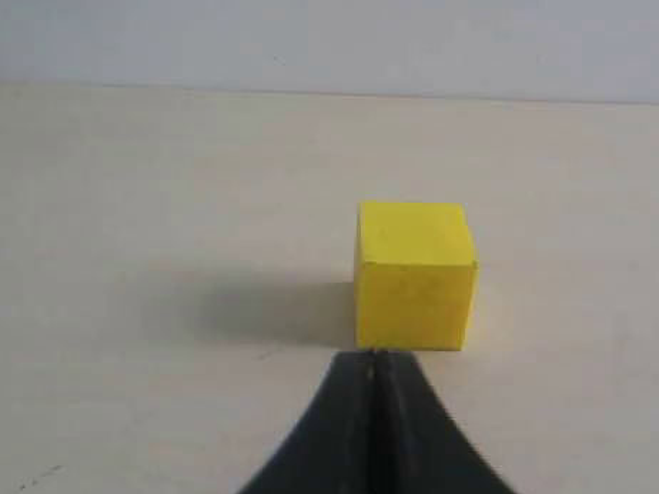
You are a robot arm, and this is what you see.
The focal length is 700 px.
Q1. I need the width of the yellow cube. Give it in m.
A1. 0.064 metres

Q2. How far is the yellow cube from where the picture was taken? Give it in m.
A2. 0.356 metres

